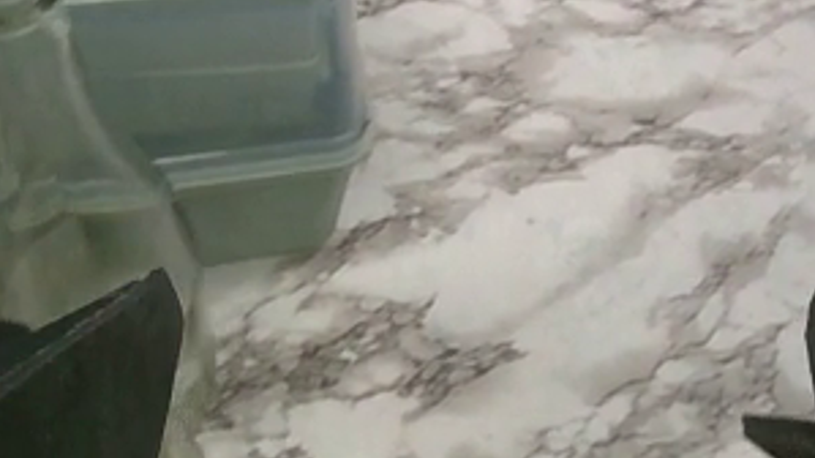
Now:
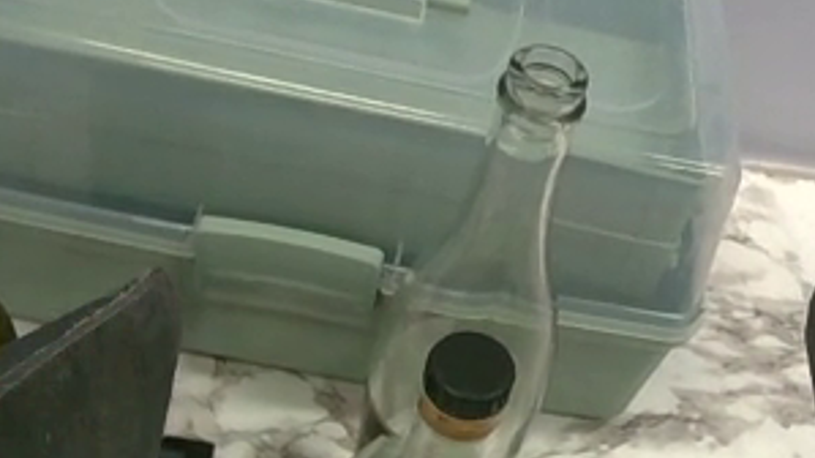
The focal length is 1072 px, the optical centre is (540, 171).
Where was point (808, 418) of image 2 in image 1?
[536, 181]
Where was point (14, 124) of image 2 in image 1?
out of view
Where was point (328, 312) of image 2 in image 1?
out of view
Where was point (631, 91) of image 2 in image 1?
out of view
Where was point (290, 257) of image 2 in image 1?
out of view
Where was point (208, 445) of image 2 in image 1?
out of view
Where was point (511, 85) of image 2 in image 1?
out of view
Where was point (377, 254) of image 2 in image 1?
out of view
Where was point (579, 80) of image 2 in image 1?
out of view
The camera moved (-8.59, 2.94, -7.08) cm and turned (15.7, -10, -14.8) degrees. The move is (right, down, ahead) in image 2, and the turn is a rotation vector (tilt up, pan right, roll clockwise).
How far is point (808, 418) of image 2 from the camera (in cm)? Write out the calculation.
Same point in image 1: (536, 181)
Lens distortion: small
With the camera's turn undone = (536, 181) rotated by (-15.7, 10, 14.8) degrees = (686, 507)
Disparity in x = 686 - 808 = -122 px
Pixels from centre = 686 - 540 = 146 px
Depth = (focal length × move right - pixels from centre × move ahead) / disparity = (1072 × (-8.59) - 146 × (-7.08)) / (-122) = (-9208.48 - (-1033.68)) / (-122) = -8174.8 / (-122) = 67.0 cm
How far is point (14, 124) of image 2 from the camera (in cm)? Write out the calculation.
Same point in image 1: out of view, so can't triangulate
Depth by eye ≈ 49.7 cm
